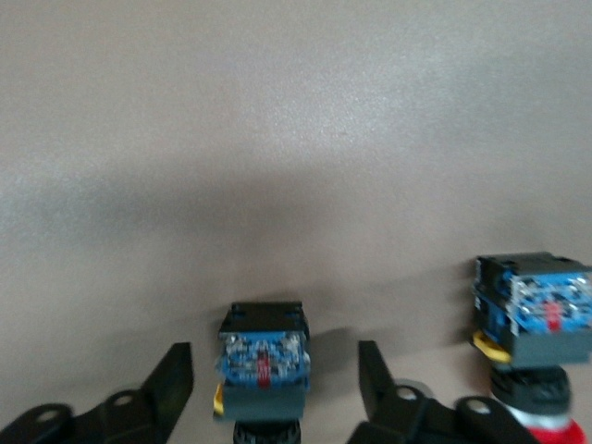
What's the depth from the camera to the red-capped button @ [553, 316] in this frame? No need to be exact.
13 cm.
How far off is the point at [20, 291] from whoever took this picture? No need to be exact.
16 cm.
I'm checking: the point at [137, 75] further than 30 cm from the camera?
No.
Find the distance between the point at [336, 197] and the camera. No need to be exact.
15 cm.
